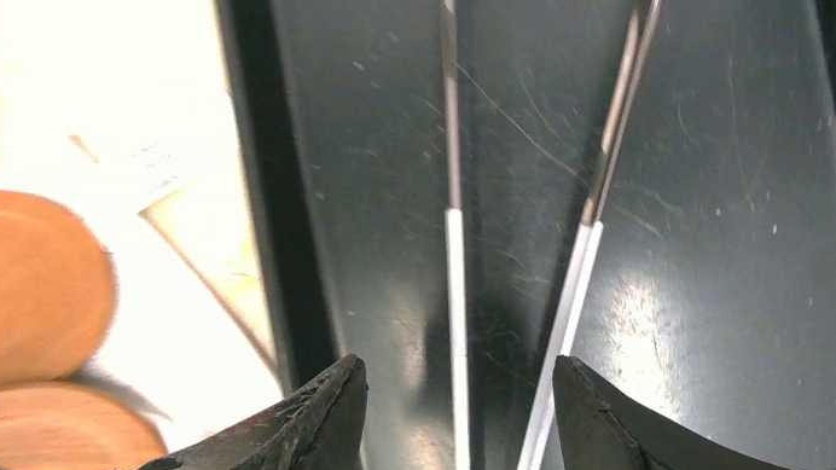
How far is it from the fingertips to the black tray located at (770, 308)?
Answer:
13.3 cm
